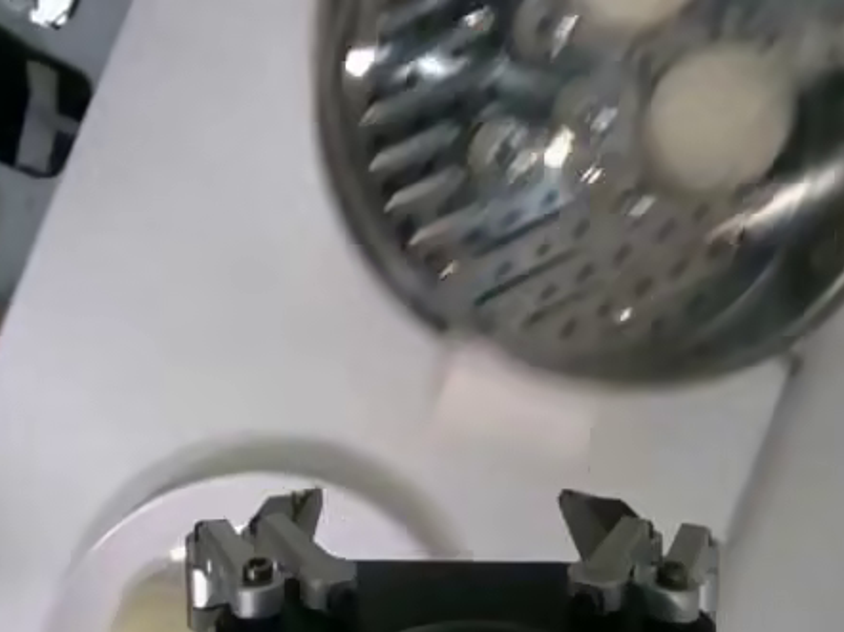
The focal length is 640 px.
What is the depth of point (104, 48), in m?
0.972
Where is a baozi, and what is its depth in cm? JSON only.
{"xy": [718, 111], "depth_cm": 34.1}
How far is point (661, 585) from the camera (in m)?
0.151
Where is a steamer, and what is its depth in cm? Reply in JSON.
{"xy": [562, 249], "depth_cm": 35.1}
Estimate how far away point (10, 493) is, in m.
0.454
